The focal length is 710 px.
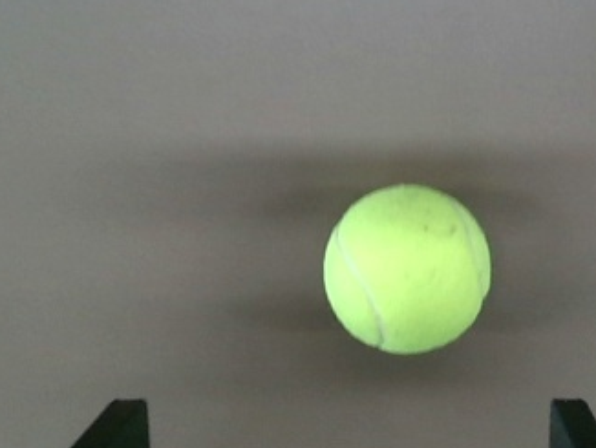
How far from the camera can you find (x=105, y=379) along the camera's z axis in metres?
0.346

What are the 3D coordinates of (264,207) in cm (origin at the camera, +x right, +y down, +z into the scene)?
(-1.4, -0.8, 31.1)

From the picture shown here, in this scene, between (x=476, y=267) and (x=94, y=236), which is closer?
(x=476, y=267)

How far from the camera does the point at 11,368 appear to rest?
0.351 metres

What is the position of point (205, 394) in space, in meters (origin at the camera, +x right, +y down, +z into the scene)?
(-0.041, 0.077, 0.342)

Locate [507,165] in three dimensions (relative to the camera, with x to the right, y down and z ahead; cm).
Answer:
(8.8, -2.4, 29.0)

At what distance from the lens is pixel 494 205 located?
296mm

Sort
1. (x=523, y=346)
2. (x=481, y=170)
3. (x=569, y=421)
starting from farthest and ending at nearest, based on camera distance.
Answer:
(x=523, y=346) > (x=481, y=170) > (x=569, y=421)

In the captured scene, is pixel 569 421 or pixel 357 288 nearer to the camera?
pixel 569 421

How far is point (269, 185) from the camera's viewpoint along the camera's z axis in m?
0.308

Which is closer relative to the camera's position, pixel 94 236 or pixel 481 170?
pixel 481 170

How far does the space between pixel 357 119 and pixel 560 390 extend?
0.154 m

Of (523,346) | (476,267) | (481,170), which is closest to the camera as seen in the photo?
(476,267)

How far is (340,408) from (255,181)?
112mm

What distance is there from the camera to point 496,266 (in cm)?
30.4

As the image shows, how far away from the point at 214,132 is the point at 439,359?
14.1cm

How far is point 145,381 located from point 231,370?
4.0 centimetres

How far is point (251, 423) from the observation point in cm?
34.3

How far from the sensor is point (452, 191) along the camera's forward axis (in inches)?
11.70

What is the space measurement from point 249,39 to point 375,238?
0.318 feet

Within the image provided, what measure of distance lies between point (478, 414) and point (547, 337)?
49 mm

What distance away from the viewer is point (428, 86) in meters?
0.285

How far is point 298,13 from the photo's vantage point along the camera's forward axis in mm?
284
